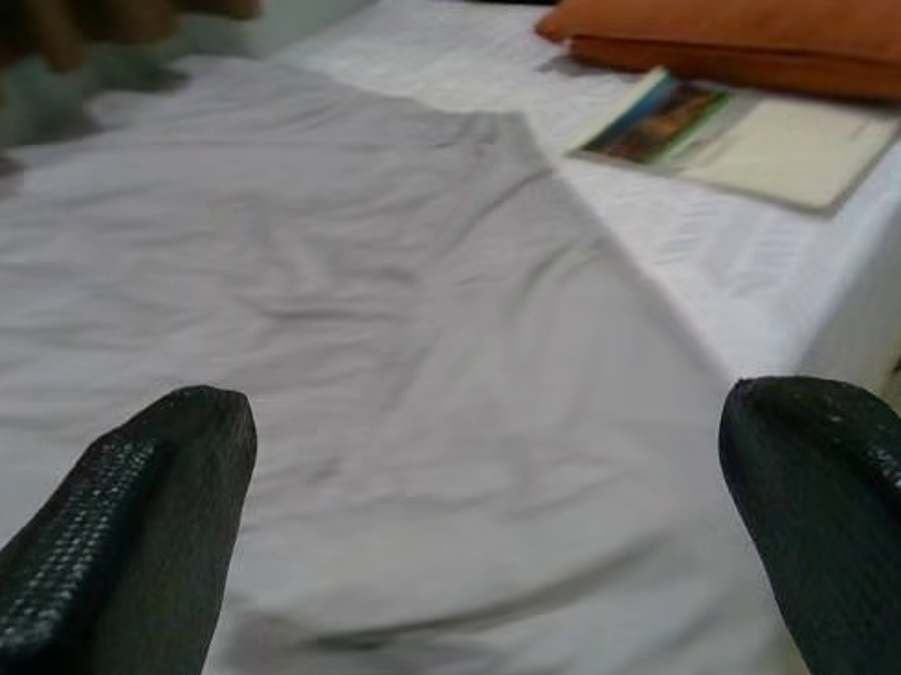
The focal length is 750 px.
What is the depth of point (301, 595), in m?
0.370
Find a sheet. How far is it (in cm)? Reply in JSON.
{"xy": [784, 290], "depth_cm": 59.7}
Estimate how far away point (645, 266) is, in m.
0.634
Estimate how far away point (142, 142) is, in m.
0.922
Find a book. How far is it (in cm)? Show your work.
Location: (718, 140)
Edges: (611, 116), (873, 165)
Span in the image = √((873 - 611)² + (165 - 116)²) = 267 px
Physical span ≈ 27.5 cm
Depth = focal length · physical span / span in the image = 750 · 27.5 / 267 = 77.2 cm
